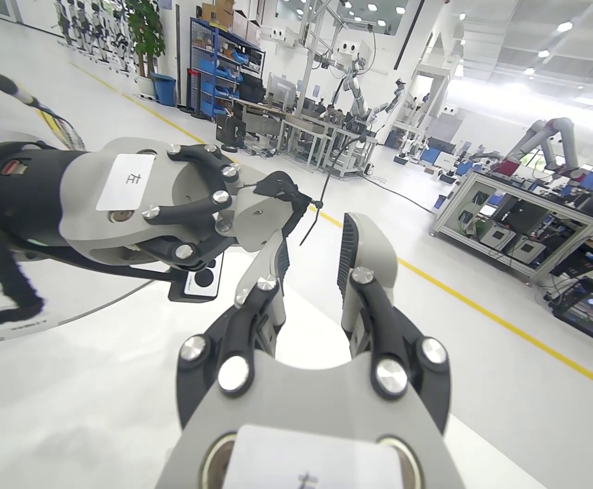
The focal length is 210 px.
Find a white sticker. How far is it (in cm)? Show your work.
Pixel: (126, 182)
Edges: (108, 177), (145, 188)
Apparent span = √((145 - 108)² + (188 - 177)²) = 39 px
Physical span ≈ 2.1 cm
Distance = focal length · physical span / apparent span = 210 · 2.1 / 39 = 11.3 cm
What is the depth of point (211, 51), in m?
3.889
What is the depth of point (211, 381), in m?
0.060
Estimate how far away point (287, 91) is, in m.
3.810
